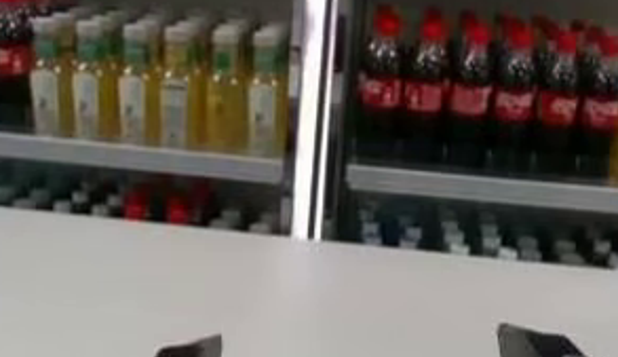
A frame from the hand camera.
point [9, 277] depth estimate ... 51.8 cm
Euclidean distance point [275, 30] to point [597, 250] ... 69.4 cm
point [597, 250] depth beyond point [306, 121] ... 21.5 cm
